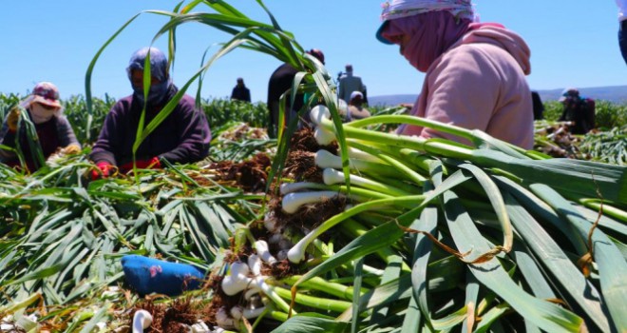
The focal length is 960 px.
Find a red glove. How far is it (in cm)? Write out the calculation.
Pixel: (142, 165)
Edges: (120, 167), (160, 162)
Size in the image = sqrt((160 - 120)^2 + (167 - 162)^2) = 40 px
True size: about 19.1 cm
Depth = focal length * true size / size in the image = 960 * 19.1 / 40 = 458.4 cm
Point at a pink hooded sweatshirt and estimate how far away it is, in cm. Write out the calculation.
Pixel: (480, 88)
Edges: (401, 133), (529, 56)
Size in the image = sqrt((529 - 401)^2 + (133 - 56)^2) = 149 px
True size: about 49.7 cm
Depth = focal length * true size / size in the image = 960 * 49.7 / 149 = 320.2 cm
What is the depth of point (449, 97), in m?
3.101
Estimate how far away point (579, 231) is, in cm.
214.3
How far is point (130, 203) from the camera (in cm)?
359.7
